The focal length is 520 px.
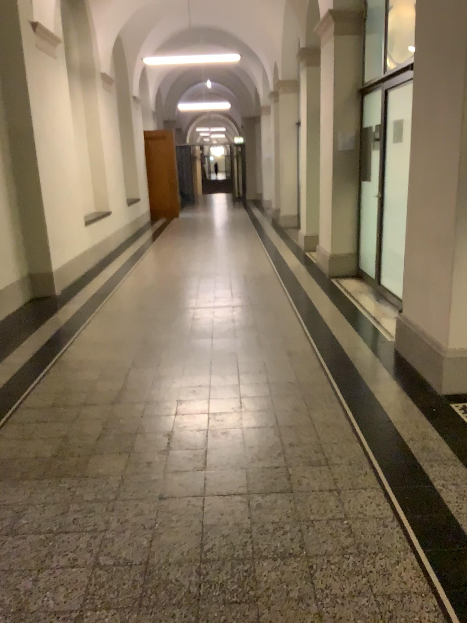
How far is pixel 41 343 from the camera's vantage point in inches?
175

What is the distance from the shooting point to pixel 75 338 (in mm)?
4625

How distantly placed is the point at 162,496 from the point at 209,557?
1.48ft

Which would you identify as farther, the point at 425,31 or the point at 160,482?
the point at 425,31

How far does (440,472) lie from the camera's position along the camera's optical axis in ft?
8.01

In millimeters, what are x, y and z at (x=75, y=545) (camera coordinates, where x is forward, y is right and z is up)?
(2084, -636, -942)

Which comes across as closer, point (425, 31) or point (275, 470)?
point (275, 470)

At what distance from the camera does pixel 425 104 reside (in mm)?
3186

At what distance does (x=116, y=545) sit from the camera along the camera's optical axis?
208 cm

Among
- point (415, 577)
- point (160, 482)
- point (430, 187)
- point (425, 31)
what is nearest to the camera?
point (415, 577)

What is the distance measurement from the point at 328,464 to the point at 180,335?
2.26 metres

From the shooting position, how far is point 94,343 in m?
4.47

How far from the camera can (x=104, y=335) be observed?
464cm

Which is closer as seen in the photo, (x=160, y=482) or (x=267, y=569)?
(x=267, y=569)

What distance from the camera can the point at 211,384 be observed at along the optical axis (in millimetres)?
3541

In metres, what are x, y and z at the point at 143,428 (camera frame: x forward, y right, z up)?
(2.98, -0.52, -0.68)

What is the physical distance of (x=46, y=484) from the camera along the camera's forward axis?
2.49 m

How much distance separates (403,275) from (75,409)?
7.76 ft

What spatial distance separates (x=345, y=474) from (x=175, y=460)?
849mm

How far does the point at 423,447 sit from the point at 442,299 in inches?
42.5

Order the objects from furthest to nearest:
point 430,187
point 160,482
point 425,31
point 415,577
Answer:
1. point 430,187
2. point 425,31
3. point 160,482
4. point 415,577

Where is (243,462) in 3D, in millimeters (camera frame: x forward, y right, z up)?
(2613, 44, -766)

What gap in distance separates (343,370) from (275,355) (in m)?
0.56
